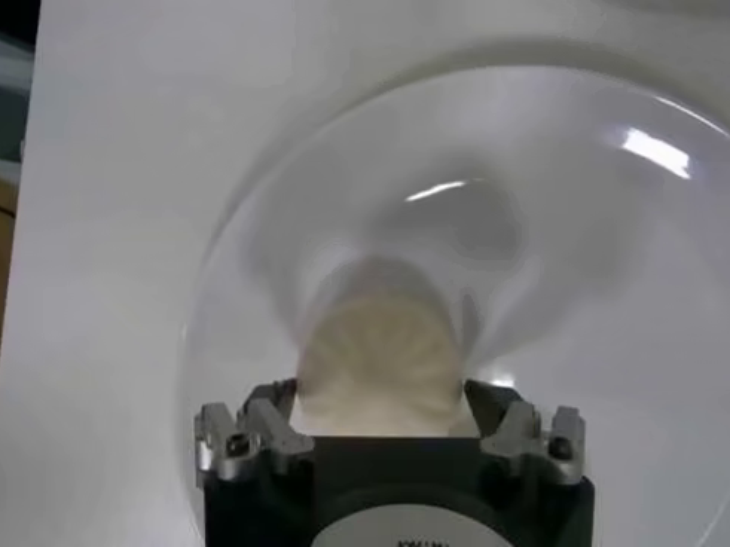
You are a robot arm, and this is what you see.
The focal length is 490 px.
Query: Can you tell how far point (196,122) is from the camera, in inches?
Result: That's 9.9 in.
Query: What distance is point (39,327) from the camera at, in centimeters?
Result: Close to 26.4 cm.
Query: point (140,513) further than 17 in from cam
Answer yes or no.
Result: no
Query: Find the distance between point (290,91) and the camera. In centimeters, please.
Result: Estimated at 24.7 cm.
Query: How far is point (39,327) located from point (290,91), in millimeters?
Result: Around 188 mm.
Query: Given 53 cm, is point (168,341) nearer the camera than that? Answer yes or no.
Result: yes
